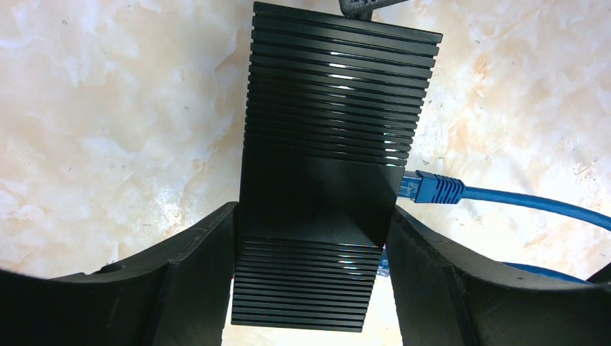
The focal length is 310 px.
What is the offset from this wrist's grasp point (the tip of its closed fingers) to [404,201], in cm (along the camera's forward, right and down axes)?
(6.8, 6.5, 0.1)

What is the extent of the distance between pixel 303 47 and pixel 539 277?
92 mm

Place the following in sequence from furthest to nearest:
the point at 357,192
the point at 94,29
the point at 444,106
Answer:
1. the point at 444,106
2. the point at 94,29
3. the point at 357,192

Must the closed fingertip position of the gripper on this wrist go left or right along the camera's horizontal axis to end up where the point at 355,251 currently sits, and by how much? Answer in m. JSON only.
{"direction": "right", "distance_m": 0.020}

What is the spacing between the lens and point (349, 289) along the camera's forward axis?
0.473ft

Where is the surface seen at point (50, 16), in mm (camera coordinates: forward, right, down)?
(160, -136, -81)

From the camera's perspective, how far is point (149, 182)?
18.7 centimetres

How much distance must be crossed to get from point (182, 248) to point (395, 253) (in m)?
0.08

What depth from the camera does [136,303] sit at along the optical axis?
0.06 metres

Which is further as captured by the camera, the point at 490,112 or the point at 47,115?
the point at 490,112

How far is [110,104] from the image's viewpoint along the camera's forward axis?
0.17 meters

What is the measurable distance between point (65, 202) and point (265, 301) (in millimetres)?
136

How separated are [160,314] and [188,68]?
0.14 m

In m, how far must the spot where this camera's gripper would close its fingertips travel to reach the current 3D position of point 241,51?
0.10

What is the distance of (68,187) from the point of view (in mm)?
180

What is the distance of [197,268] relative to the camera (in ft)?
0.30

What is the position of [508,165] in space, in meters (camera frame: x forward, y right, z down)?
(0.223, 0.143, -0.005)

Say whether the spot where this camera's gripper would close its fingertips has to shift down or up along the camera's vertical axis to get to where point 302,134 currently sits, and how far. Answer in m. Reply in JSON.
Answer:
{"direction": "up", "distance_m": 0.033}

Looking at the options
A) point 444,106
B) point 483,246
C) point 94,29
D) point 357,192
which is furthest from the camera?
point 483,246

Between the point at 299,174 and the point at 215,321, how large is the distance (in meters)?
0.06

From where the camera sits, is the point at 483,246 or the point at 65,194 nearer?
the point at 65,194

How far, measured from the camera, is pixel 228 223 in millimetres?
126

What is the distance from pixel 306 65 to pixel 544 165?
21.5 cm

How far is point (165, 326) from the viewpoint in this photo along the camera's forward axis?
0.237ft

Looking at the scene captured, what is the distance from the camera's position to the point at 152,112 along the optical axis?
0.18m

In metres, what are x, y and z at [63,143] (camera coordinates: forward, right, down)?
(0.175, -0.141, -0.017)
